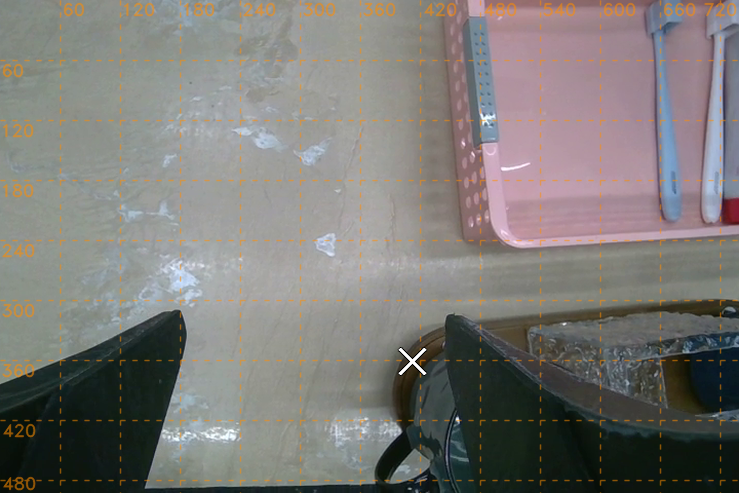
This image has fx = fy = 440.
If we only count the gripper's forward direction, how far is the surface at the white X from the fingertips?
about 7.0 centimeters
